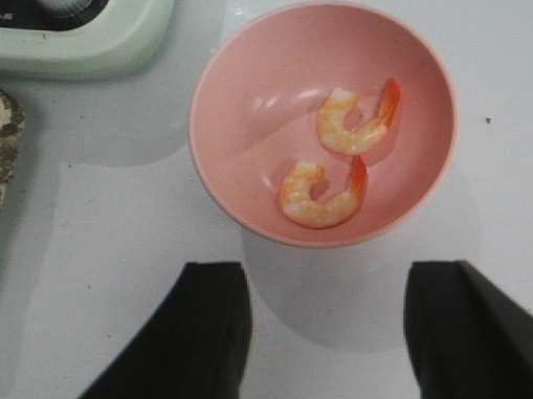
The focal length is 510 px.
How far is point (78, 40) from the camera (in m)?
0.283
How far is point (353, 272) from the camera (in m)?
0.291
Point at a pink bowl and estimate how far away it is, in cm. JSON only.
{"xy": [261, 90], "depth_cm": 30.0}
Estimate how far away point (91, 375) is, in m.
0.281
